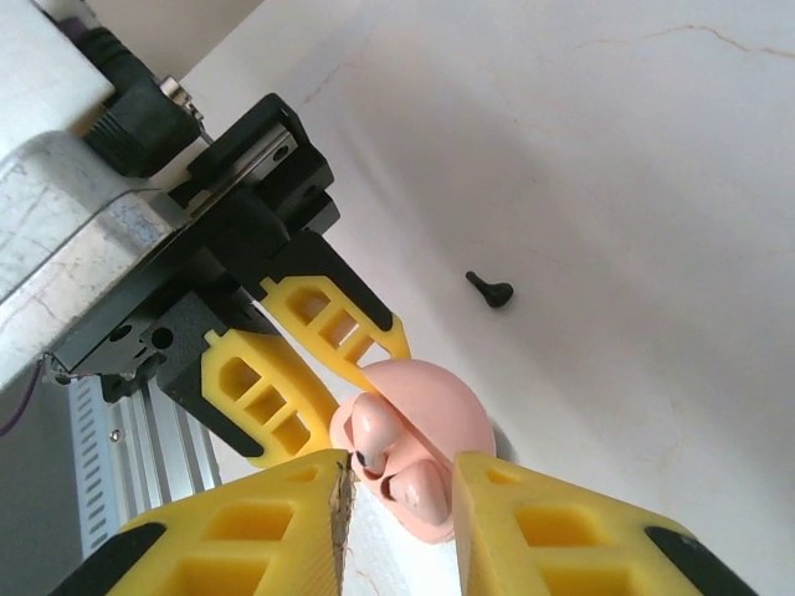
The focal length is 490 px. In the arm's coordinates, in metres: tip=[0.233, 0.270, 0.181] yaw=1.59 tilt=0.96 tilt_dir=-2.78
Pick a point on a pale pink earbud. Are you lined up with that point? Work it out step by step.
Pale pink earbud: at (377, 427)
Spot straight below the gripper: (549, 499)
Gap right in the picture ≈ -0.015 m
Gap up in the picture ≈ 0.012 m
Picture right, in the arm's axes = (cos(yaw), sin(yaw)) = (cos(1.59), sin(1.59)) = (-0.019, 1.000)
Picture up, in the arm's axes = (-sin(yaw), cos(yaw)) = (-1.000, -0.019)
Move = gap right · picture right + gap up · picture up = -0.015 · (-0.019, 1.000) + 0.012 · (-1.000, -0.019) = (-0.012, -0.015) m
Goal = tip + move = (0.233, 0.270) + (-0.012, -0.015) = (0.221, 0.255) m
Distance to move = √((-0.012)² + (-0.015)²) = 0.019 m
Lined up (within 0.02 m)? 0.019 < 0.02, so yes
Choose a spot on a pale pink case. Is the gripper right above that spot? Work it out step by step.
Pale pink case: at (445, 421)
Spot straight below the gripper: (549, 499)
Gap right in the picture ≈ -0.001 m
Gap up in the picture ≈ 0.014 m
Picture right, in the arm's axes = (cos(yaw), sin(yaw)) = (cos(1.59), sin(1.59)) = (-0.019, 1.000)
Picture up, in the arm's axes = (-sin(yaw), cos(yaw)) = (-1.000, -0.019)
Move = gap right · picture right + gap up · picture up = -0.001 · (-0.019, 1.000) + 0.014 · (-1.000, -0.019) = (-0.014, -0.001) m
Goal = tip + move = (0.233, 0.270) + (-0.014, -0.001) = (0.219, 0.269) m
Distance to move = √((-0.014)² + (-0.001)²) = 0.014 m
Lined up (within 0.02 m)? 0.014 < 0.02, so yes
